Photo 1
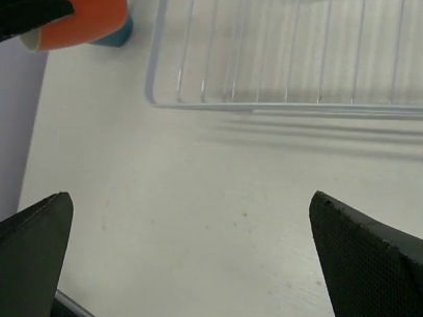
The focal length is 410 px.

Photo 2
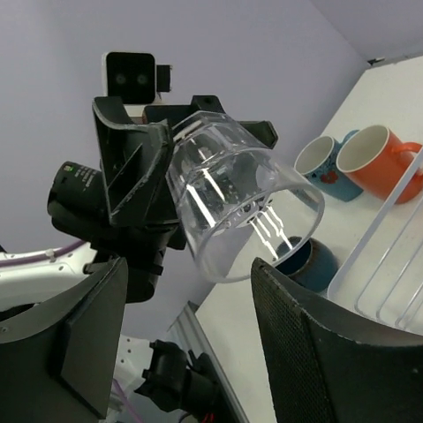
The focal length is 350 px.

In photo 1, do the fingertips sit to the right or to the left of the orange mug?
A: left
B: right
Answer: B
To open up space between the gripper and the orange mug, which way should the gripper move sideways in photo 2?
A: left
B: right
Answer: A
